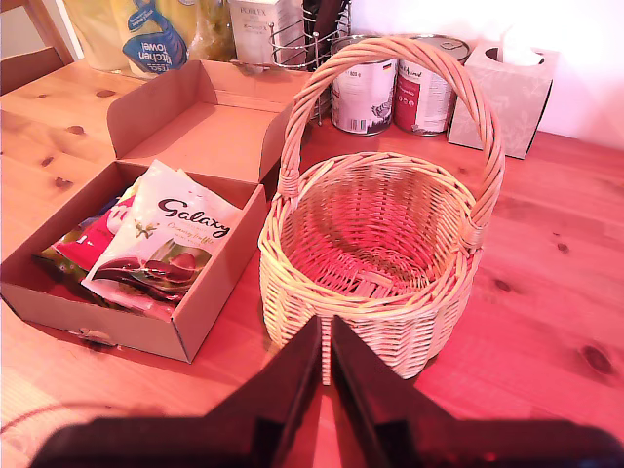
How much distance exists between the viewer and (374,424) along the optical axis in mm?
74

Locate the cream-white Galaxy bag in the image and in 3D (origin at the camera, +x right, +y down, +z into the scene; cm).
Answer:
(167, 239), at (-14.7, 0.3, 43.0)

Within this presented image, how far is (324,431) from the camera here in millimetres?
364

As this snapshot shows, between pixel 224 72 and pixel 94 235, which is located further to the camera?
pixel 224 72

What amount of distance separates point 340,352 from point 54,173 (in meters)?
0.67

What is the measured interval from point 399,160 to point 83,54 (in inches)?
32.38

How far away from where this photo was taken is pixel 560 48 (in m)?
0.61

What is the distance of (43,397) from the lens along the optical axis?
1.274ft

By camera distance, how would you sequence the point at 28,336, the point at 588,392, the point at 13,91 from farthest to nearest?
1. the point at 13,91
2. the point at 28,336
3. the point at 588,392

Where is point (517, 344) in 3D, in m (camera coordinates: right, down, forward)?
(0.187, 0.101, 0.416)

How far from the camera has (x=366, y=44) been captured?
0.29 m

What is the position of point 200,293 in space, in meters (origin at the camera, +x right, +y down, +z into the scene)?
(-0.105, 0.051, 0.394)

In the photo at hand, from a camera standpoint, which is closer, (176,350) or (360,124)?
(176,350)

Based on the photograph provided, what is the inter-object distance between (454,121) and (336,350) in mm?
610

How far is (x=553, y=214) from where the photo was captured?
0.55 meters

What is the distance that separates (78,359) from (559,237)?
52.9cm

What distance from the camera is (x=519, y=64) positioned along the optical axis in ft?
1.90

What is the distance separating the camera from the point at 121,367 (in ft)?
1.34
